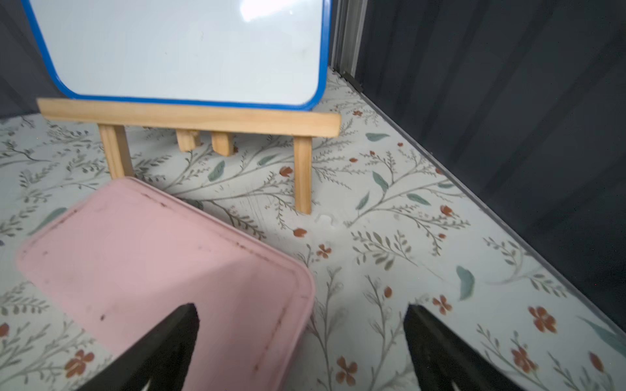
> From the point at (434, 280), how far is the point at (158, 146)? In centimeters, please. Format: JSON
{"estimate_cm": 31.6}
> What's the camera depth reading for the point at (79, 305)? In centimeters, please. Format: JSON
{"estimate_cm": 13.0}
> The point at (558, 90) closer than the point at (507, 87)? Format: JSON
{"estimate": true}
> So how far away from us is the point at (195, 110) in this picture? In centimeters, please. Format: JSON
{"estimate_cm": 15.9}
> From the camera's point of view, is the point at (555, 179) or the point at (158, 146) farther away? Format: JSON
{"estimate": "point at (158, 146)"}
> What's the depth of the point at (434, 280) in this frame? In centimeters, please. Format: JSON
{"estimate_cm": 17.4}
